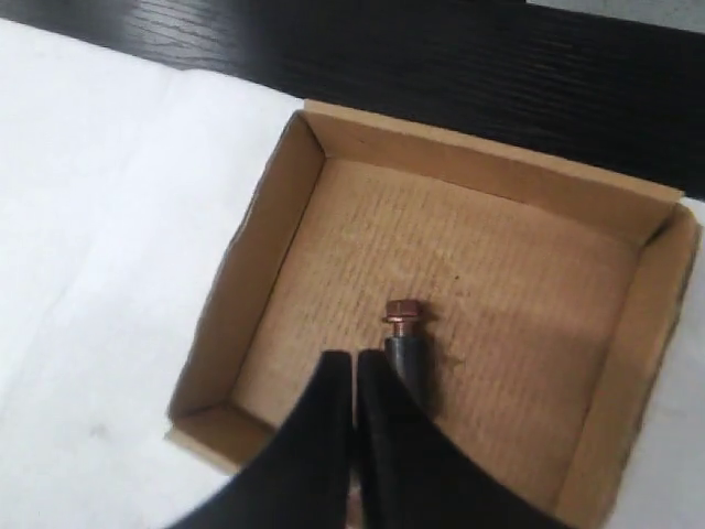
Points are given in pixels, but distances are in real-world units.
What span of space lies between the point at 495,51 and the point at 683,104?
0.288 feet

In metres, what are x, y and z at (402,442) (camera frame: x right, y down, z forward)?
(0.007, 0.030, 0.080)

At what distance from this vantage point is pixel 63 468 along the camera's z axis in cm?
27.9

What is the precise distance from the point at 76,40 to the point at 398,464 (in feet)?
1.179

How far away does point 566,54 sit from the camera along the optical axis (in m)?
0.260

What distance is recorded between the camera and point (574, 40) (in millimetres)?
261

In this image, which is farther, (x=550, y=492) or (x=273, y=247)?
(x=273, y=247)

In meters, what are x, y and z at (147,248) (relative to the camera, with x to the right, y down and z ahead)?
(-0.112, 0.005, 0.293)

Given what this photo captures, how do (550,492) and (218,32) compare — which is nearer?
(550,492)

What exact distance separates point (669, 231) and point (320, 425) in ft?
0.573

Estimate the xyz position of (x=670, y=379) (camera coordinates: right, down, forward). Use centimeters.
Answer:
(12.6, 5.6, 21.6)

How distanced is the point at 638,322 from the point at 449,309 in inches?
2.93

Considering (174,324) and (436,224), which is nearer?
(436,224)

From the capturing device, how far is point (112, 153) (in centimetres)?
31.4

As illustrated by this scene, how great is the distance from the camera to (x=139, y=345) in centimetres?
28.2

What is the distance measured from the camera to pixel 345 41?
0.950 ft

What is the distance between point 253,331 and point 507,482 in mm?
131

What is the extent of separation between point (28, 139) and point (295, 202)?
0.191m

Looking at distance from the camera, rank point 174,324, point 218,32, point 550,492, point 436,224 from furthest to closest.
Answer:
point 218,32 > point 174,324 > point 436,224 > point 550,492

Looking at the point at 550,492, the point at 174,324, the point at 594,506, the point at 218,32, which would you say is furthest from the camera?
the point at 218,32

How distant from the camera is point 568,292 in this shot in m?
0.230

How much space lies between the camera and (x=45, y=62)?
345 mm

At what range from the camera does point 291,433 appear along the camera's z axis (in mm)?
82
